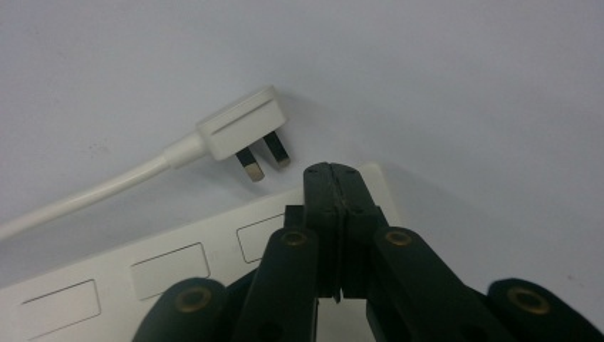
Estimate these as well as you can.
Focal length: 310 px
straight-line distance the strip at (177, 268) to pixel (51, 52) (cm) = 14.2
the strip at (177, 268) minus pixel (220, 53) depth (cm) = -4.4
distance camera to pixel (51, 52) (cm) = 16.6
